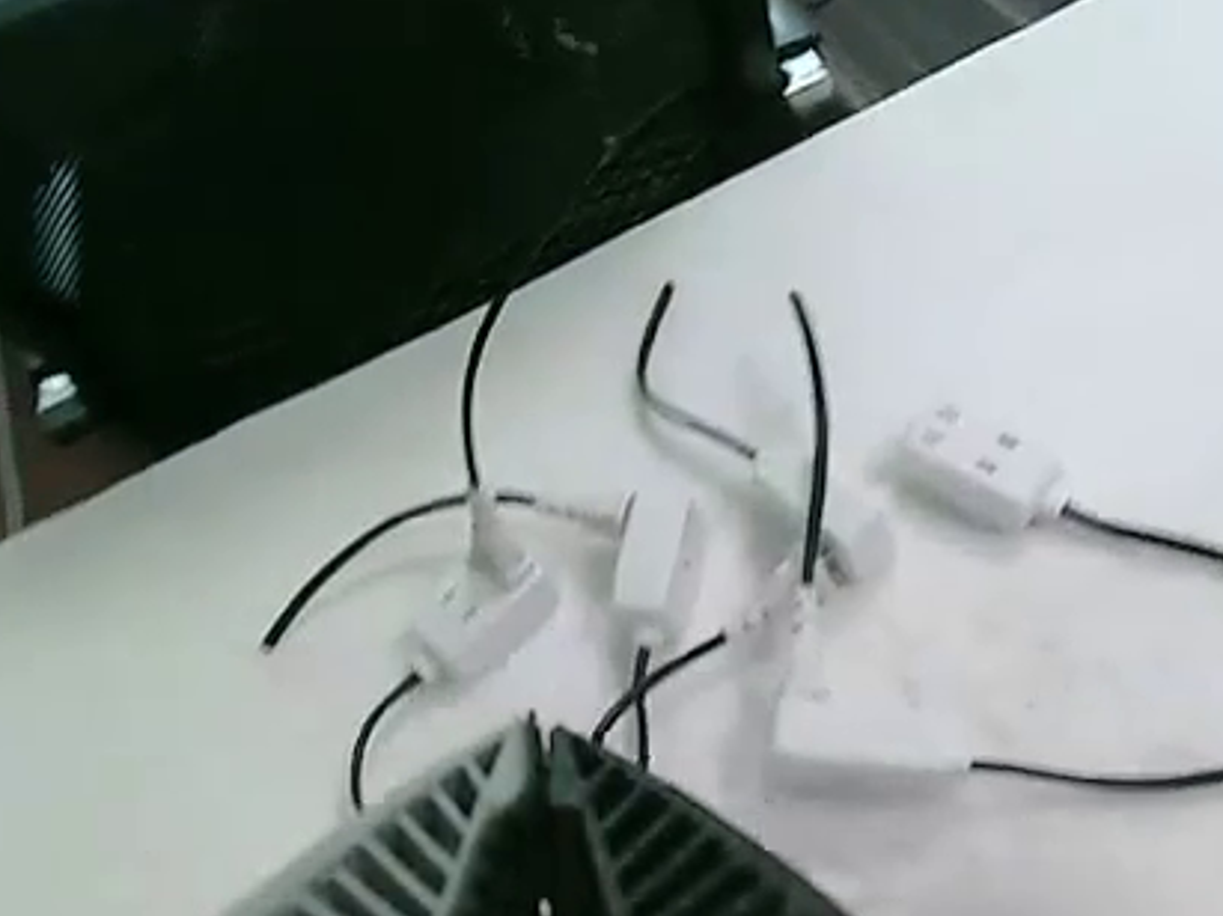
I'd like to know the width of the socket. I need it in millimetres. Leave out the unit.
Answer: 33
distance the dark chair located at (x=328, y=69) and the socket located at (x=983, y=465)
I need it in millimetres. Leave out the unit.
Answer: 366
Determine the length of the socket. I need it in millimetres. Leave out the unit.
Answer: 56
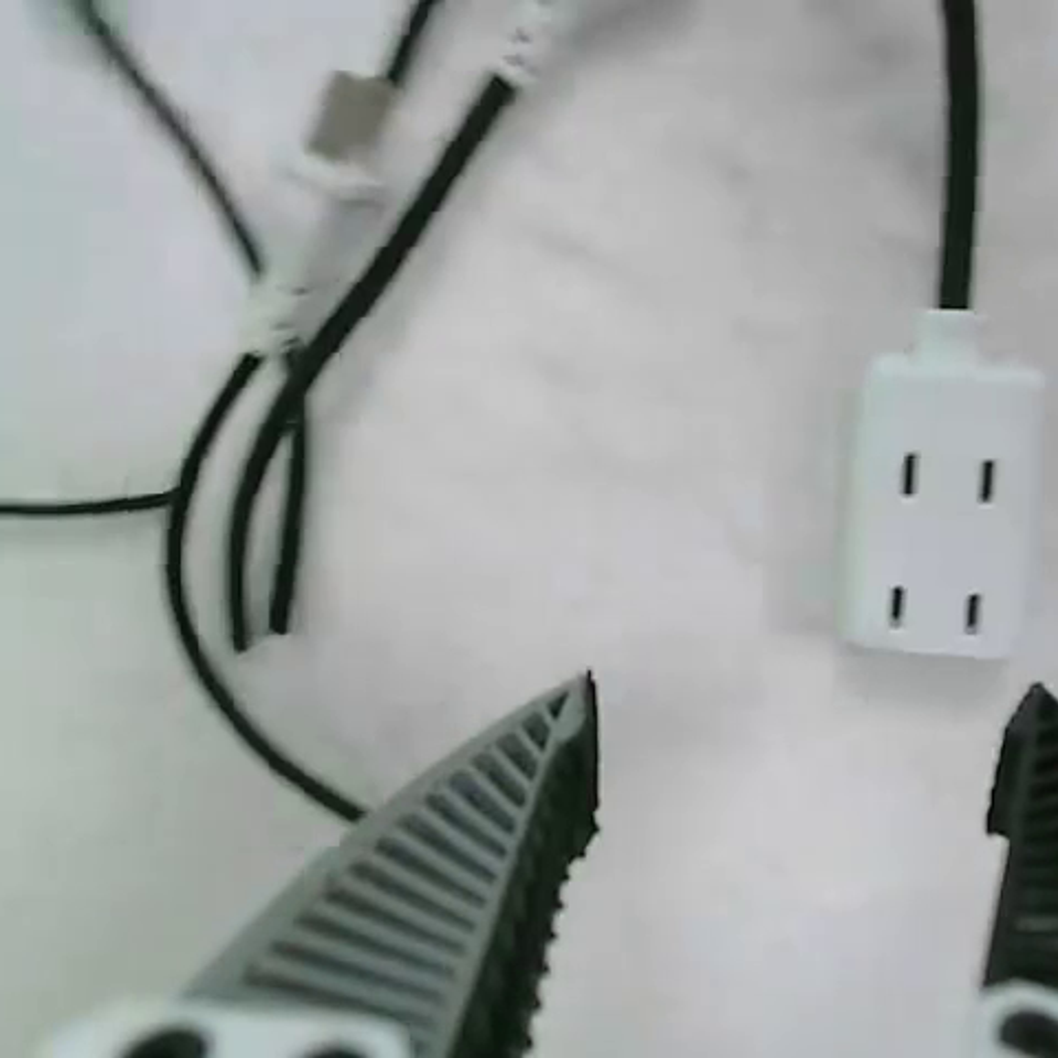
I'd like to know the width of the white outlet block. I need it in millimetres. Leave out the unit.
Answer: 33
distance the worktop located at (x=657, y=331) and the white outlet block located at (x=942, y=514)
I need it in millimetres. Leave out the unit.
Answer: 61
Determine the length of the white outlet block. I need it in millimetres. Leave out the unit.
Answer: 61
